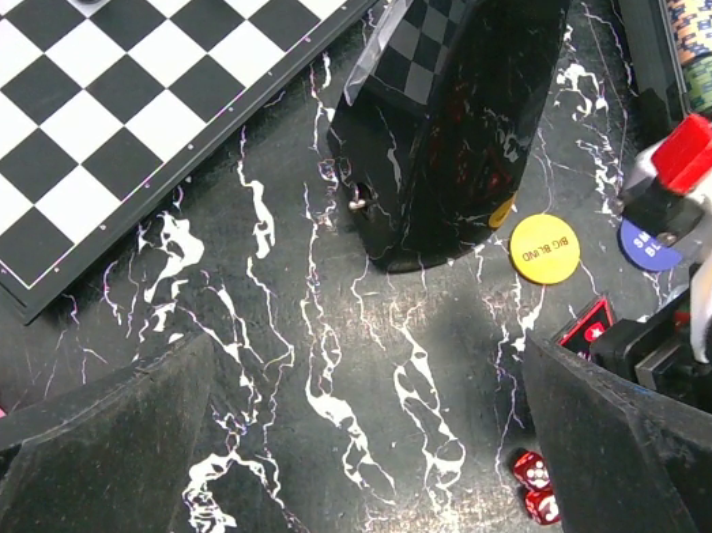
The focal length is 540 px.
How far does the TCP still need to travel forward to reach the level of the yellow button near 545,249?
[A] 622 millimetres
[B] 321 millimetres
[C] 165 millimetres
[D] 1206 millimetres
C

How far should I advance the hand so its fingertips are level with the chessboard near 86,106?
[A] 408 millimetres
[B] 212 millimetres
B

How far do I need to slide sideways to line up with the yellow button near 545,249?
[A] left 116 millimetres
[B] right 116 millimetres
B

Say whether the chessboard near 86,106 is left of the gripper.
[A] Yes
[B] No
A

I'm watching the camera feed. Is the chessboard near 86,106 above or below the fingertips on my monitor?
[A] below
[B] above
B

